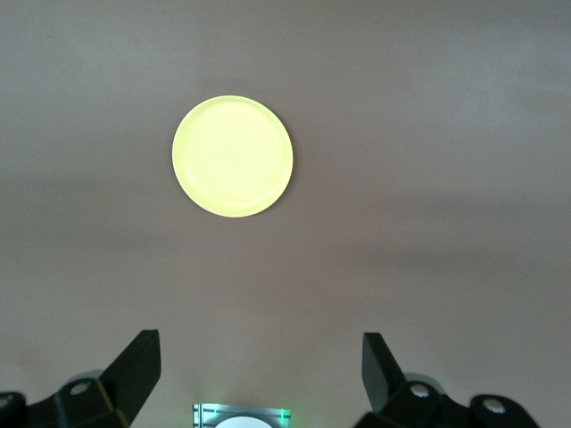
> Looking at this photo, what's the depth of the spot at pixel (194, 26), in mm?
495
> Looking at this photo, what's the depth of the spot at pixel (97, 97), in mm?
524
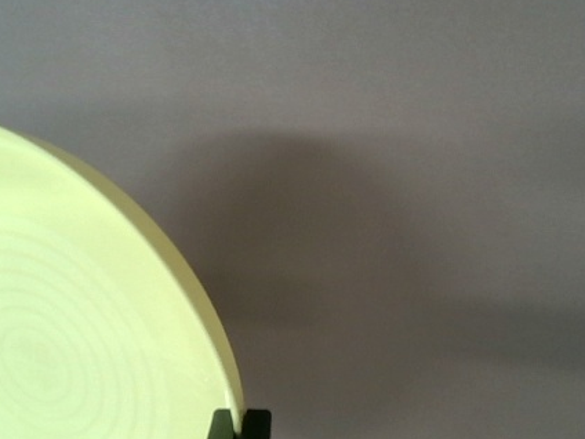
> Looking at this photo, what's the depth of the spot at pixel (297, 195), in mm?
282
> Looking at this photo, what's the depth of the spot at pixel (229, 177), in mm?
290
